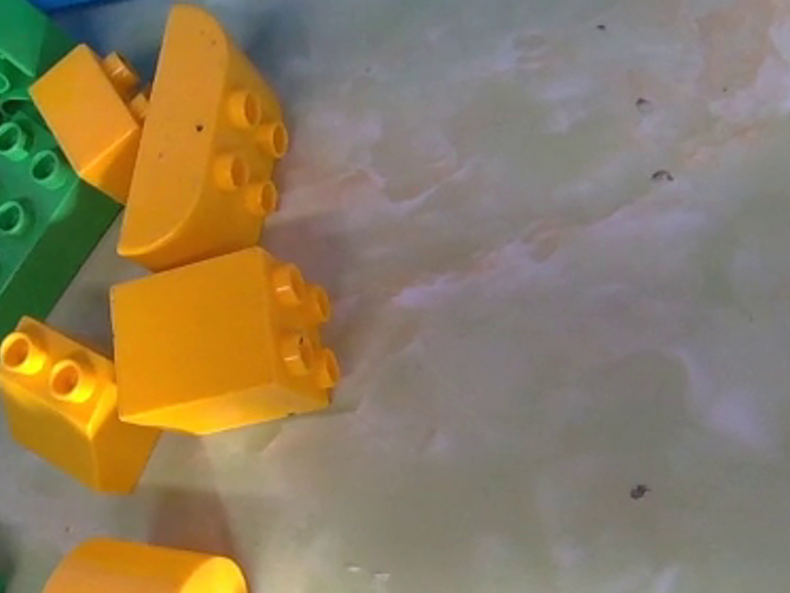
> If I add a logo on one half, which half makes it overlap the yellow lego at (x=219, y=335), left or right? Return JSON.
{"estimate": "left"}
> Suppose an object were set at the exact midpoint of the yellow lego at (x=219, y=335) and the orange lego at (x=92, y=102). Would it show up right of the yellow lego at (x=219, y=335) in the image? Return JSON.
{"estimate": "no"}
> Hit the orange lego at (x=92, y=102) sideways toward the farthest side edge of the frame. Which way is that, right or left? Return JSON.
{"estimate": "right"}
